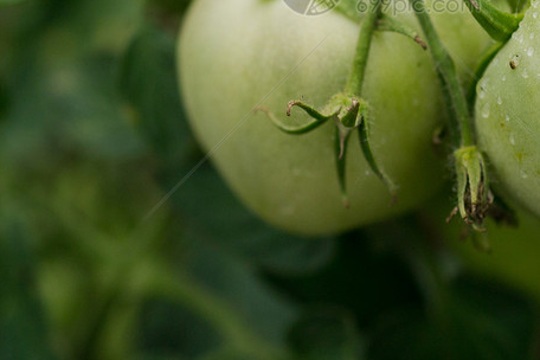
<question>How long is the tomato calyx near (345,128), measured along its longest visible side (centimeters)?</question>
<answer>2.4</answer>
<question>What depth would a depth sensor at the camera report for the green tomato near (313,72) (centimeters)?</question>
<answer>27.0</answer>
